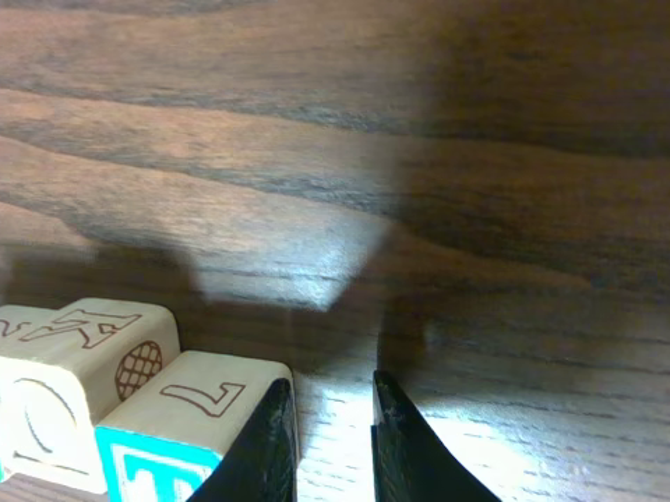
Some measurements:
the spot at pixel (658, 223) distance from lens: 76 millimeters.
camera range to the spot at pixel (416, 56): 79 millimeters.
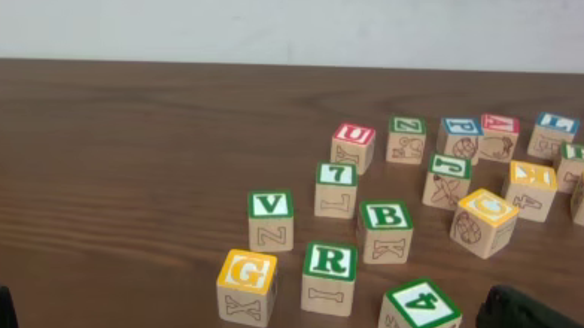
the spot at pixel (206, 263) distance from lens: 331 millimeters.
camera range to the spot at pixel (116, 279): 316 millimeters.
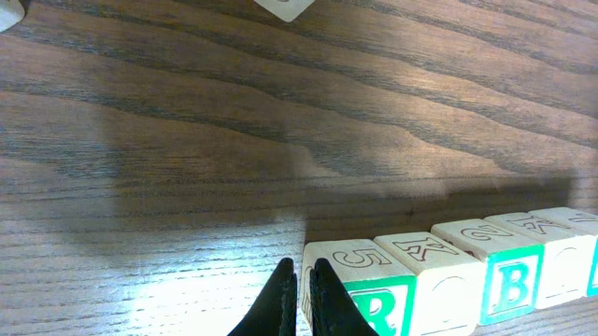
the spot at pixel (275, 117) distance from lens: 107 millimeters.
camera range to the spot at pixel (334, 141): 115 millimeters.
